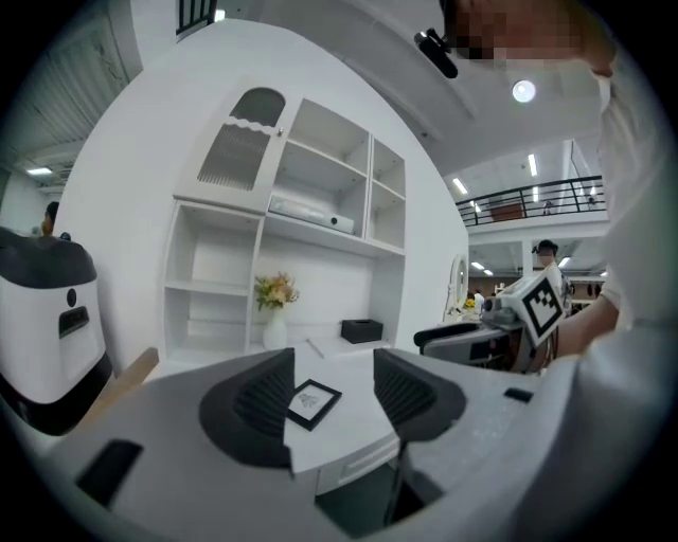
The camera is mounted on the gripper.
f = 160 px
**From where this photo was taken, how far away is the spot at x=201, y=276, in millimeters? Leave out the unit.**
559

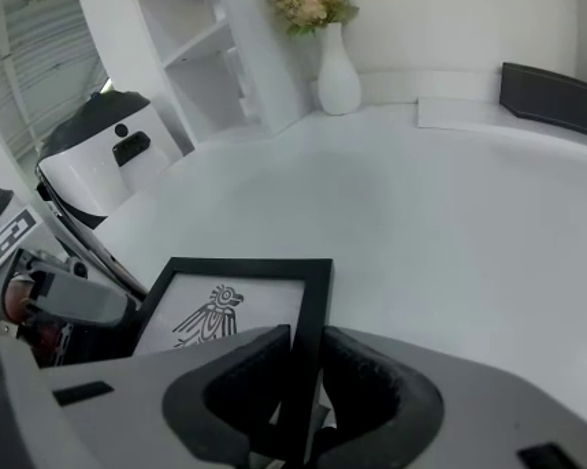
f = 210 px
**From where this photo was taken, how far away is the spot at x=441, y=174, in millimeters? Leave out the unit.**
196

